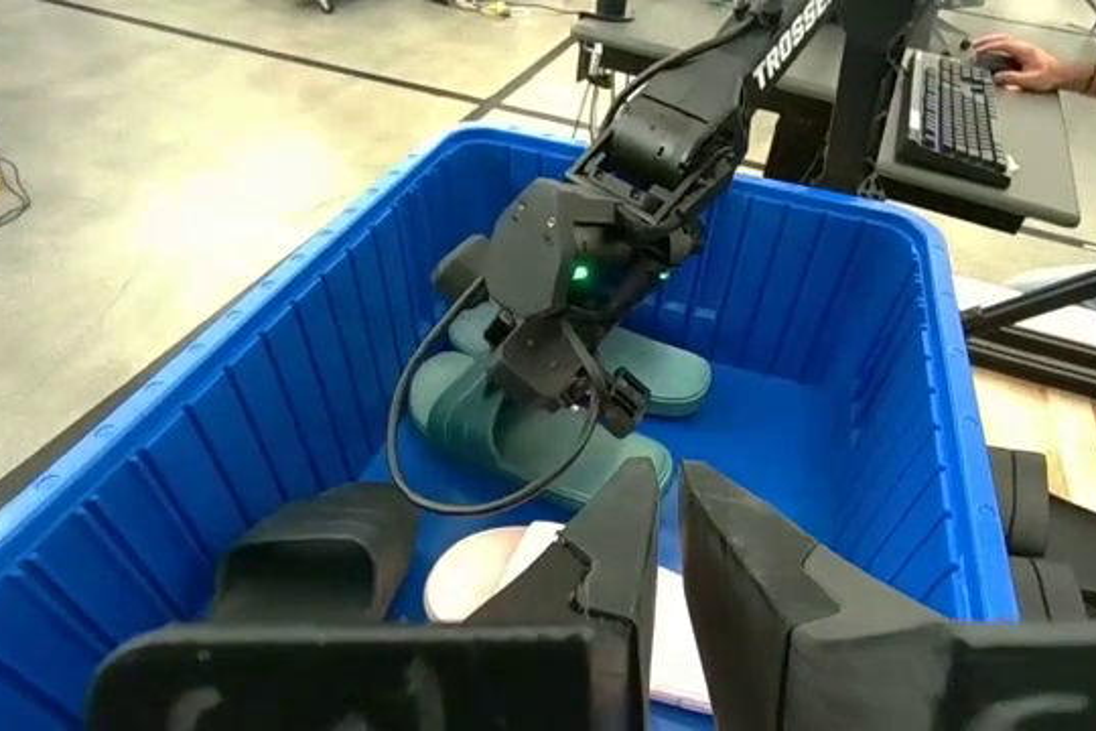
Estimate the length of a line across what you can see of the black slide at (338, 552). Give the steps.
Real size ≈ 10.4 cm
Edge pixels: (229, 554), (413, 551)
Apparent size = √((413 − 229)² + (554 − 551)²) = 184 px
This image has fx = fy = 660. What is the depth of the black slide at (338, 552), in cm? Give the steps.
Distance from the camera = focal length × real size / apparent size = 660 × 10.4 / 184 = 37.3 cm
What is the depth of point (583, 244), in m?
0.354
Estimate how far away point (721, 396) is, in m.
0.642
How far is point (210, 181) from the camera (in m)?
2.278
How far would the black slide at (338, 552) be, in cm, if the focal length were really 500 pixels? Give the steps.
Distance from the camera = focal length × real size / apparent size = 500 × 10.4 / 184 = 28.3 cm
